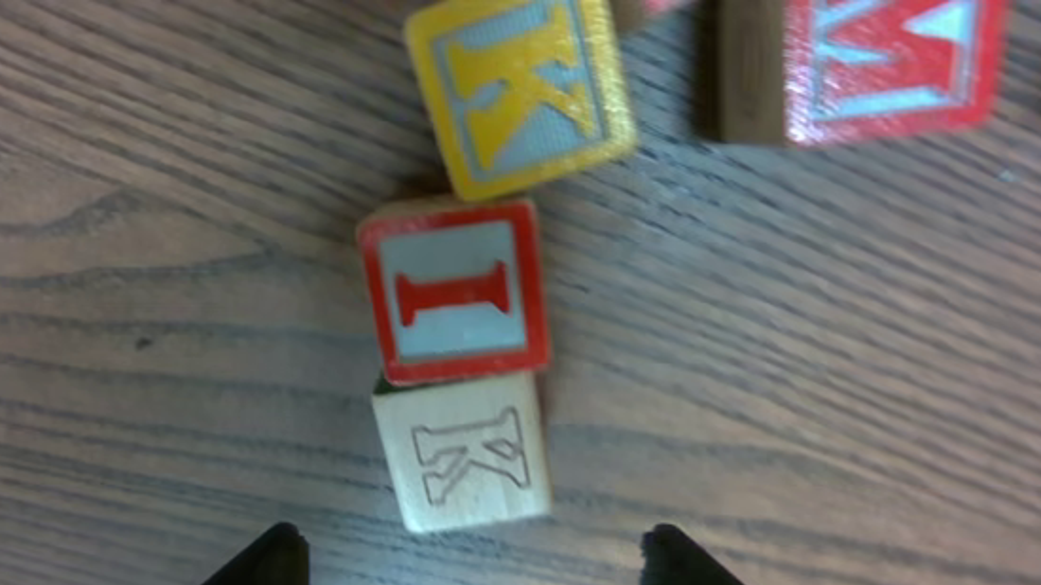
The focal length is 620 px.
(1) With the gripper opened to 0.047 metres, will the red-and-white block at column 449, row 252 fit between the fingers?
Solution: yes
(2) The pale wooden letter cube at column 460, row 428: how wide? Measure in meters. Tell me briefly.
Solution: Maybe 0.029 metres.
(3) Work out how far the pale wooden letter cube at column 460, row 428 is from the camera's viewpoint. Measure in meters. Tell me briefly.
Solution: The camera is 0.113 metres from the pale wooden letter cube at column 460, row 428.
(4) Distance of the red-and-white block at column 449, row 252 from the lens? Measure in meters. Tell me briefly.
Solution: The red-and-white block at column 449, row 252 sits about 0.102 metres away.
